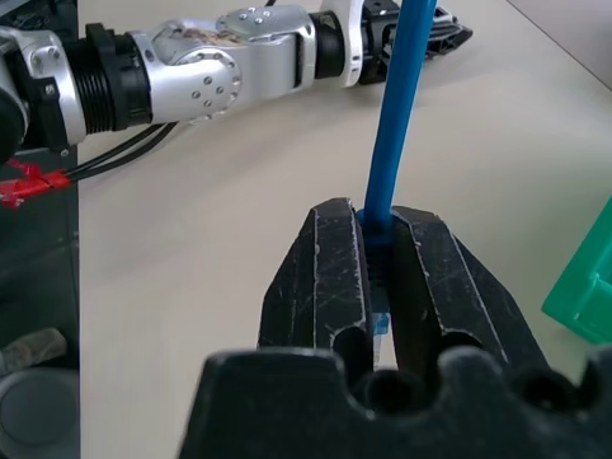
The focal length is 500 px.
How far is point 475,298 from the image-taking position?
0.223ft

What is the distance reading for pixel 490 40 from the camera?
453 millimetres

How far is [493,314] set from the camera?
2.60 inches

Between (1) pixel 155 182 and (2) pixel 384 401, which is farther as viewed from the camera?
(1) pixel 155 182

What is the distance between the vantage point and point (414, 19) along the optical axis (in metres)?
0.08

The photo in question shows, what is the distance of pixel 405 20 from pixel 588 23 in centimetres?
46.5

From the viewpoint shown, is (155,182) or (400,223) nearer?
(400,223)

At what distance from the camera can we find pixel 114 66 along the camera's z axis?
31.4 centimetres

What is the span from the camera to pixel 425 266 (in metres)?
0.07

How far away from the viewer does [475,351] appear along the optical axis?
0.07 m

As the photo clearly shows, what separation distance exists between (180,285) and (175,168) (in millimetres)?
113

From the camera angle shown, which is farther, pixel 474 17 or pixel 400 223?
pixel 474 17

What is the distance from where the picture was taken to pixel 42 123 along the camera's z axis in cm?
30.2

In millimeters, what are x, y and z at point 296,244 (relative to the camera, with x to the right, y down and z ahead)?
(-1, 2, 79)

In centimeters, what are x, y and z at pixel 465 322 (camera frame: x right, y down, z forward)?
(2.1, 1.2, 6.5)

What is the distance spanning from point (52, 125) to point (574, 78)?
39.9 centimetres

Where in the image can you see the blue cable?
(405, 56)

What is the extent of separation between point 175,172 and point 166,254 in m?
0.08
